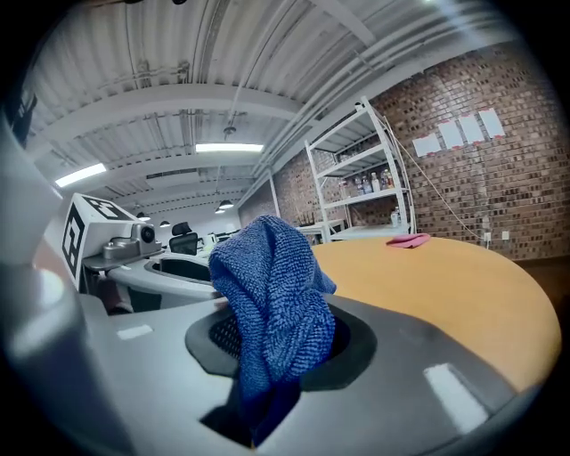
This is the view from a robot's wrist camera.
Work out which of the spot at pixel (167, 180) and the spot at pixel (322, 173) is closer to the camera.
the spot at pixel (322, 173)
Work out how far the blue cloth at (272, 295) is from the camera's viewpoint. I need it in cm.
7cm
Tell me the depth offset from the spot at pixel (175, 166) to the spot at pixel (232, 190). I need it in cm.
244cm
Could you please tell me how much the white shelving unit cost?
Sorry, the photo can't show its price.
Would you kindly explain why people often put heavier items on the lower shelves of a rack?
Keeping heavier items low makes the rack more stable and the items safer to lift.
Check whether the distance from the camera to the spot at pixel (194, 159) exceeds 100cm. (Y/N)
Y
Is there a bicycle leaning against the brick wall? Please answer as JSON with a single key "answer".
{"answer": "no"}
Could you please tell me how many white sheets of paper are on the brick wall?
Three or four sheets
